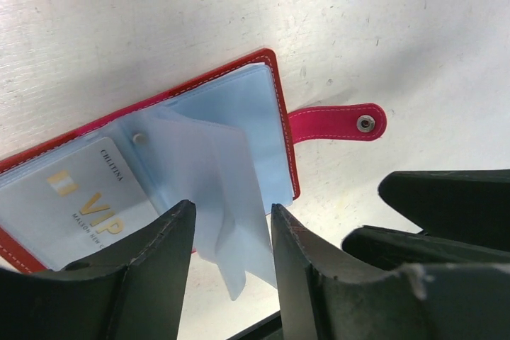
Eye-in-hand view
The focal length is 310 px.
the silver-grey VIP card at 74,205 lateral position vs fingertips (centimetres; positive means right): -7.4
